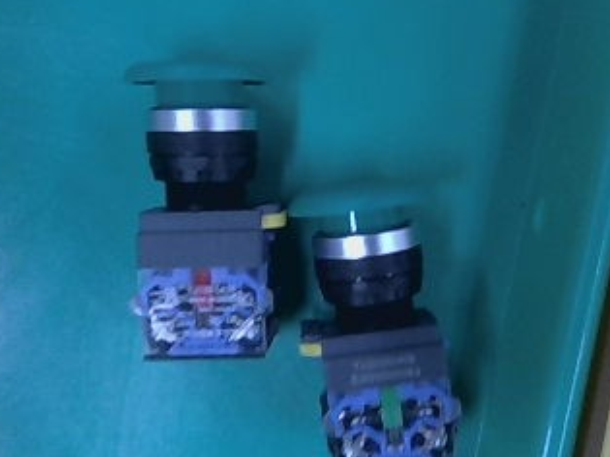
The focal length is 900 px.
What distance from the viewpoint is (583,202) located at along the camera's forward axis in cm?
26.2

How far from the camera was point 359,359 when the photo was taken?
0.25m

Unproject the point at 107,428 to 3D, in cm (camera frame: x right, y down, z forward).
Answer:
(-6.2, 6.3, 28.4)

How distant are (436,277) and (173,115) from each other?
3.66 inches

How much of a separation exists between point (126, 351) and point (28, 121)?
0.08m

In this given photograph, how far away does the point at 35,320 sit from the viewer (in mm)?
285

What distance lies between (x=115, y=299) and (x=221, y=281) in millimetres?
49

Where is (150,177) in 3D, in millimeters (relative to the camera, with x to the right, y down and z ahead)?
(-47, -16, 281)

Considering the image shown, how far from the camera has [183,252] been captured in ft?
0.82

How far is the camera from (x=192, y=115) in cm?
25.2

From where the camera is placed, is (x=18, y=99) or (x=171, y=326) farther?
(x=18, y=99)

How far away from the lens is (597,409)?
10.12 inches

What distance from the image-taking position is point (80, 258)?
28.4 cm

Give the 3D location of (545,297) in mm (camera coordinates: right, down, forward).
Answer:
(72, 21, 267)

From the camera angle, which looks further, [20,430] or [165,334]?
[20,430]

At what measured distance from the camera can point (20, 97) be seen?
28.2 centimetres

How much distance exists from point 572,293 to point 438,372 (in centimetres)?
4.8

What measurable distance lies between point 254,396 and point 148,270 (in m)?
0.06

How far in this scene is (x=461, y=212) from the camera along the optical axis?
0.904 feet
